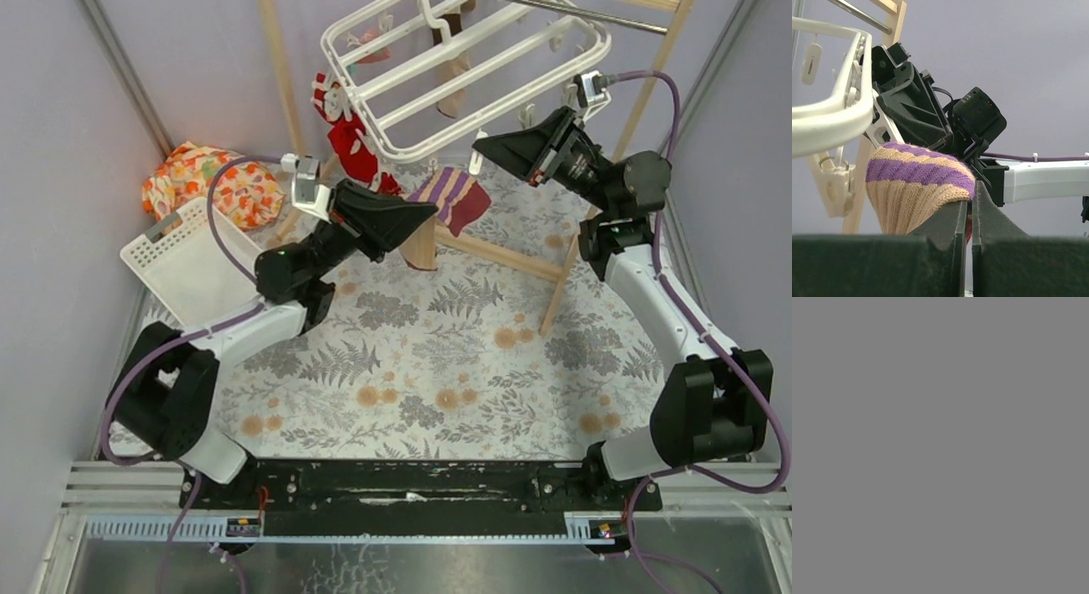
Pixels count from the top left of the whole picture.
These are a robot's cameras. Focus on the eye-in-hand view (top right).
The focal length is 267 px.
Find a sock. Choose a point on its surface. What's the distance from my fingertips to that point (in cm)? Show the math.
Where the fingertips would meet: pixel (971, 185), depth ≈ 14.9 cm
Sock: pixel (916, 186), depth ≈ 12.7 cm
Ahead = object depth - fingertip depth = 12.7 - 14.9 = -2.2 cm
Right of the fingertips ≈ -2.6 cm
Down from the fingertips ≈ -0.2 cm
Straight-line distance = √(ahead² + right² + down²) = √((-2.2)² + (-2.6)² + (-0.2)²) = 3.4 cm
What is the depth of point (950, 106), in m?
0.385
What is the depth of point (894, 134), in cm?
20.8
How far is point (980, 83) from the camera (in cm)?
74.8
